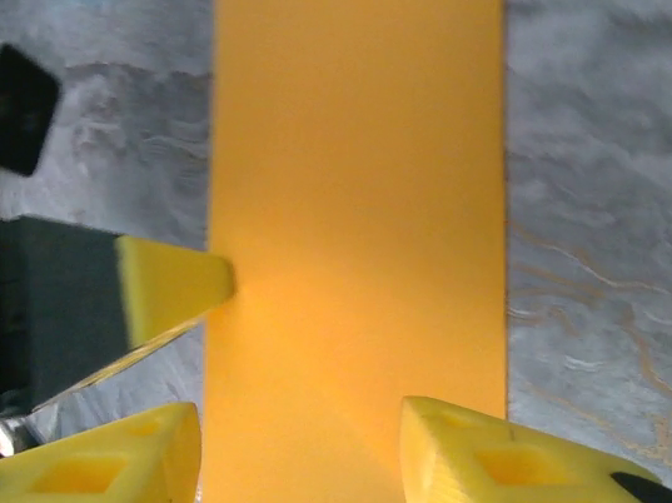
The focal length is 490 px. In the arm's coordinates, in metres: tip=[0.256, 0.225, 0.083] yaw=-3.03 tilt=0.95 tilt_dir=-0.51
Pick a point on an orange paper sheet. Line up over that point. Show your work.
Orange paper sheet: at (358, 224)
Going straight down, the gripper lands at: (479, 367)
Gap right in the picture ≈ -0.041 m
Gap up in the picture ≈ 0.043 m
Picture right, in the arm's axes = (cos(yaw), sin(yaw)) = (cos(-3.03), sin(-3.03)) = (-0.994, -0.111)
Picture up, in the arm's axes = (-sin(yaw), cos(yaw)) = (0.111, -0.994)
Move = gap right × picture right + gap up × picture up = -0.041 × (-0.994, -0.111) + 0.043 × (0.111, -0.994) = (0.046, -0.038) m
Target = tip + move = (0.256, 0.225) + (0.046, -0.038) = (0.302, 0.187) m
Distance to move = √(0.046² + (-0.038)²) = 0.060 m
Lined up to begin with (within 0.02 m)? 0.060 ≥ 0.02, so no
